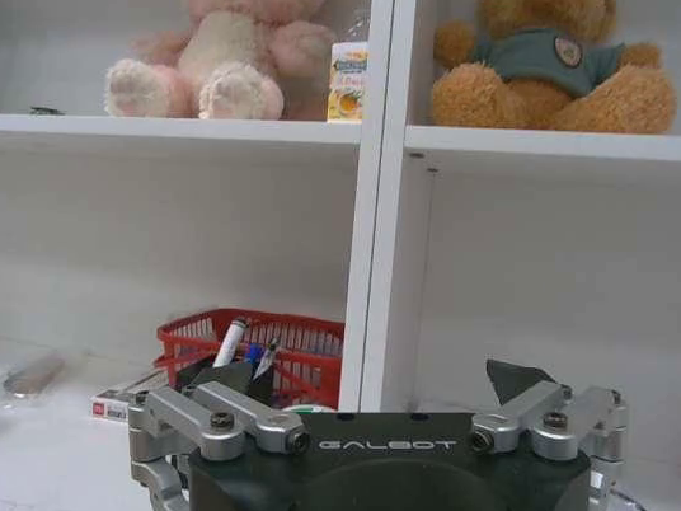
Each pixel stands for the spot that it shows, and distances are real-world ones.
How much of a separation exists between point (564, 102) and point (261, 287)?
1.511 ft

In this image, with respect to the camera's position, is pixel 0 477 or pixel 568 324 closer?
pixel 0 477

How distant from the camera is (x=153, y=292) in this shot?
2.563 ft

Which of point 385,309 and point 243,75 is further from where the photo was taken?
point 243,75

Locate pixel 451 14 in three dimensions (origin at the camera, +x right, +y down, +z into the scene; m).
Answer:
(0.141, -0.305, 0.625)

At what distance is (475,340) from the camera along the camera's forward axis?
64.6 centimetres

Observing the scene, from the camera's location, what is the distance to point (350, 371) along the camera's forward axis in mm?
445

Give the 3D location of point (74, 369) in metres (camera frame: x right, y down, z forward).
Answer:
(-0.402, 0.172, 0.753)

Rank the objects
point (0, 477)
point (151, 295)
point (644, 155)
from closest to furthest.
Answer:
point (644, 155) < point (0, 477) < point (151, 295)

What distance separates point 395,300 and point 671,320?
0.358 metres

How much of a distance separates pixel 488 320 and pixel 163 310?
1.598 ft

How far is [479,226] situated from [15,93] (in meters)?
0.786

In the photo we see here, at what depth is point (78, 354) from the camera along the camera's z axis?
0.810 m

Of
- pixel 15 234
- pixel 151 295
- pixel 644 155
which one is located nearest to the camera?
pixel 644 155

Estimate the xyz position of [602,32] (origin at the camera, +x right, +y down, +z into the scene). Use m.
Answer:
(0.296, -0.252, 0.553)

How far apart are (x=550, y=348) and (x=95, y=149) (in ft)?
2.161

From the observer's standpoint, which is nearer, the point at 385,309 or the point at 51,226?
the point at 385,309

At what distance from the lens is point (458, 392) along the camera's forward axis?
0.657 m

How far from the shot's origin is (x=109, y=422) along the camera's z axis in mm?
585

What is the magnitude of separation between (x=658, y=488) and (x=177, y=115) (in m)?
0.663

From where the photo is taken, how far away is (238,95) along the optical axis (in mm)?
485

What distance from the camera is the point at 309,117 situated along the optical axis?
62.5 cm

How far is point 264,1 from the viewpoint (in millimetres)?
582
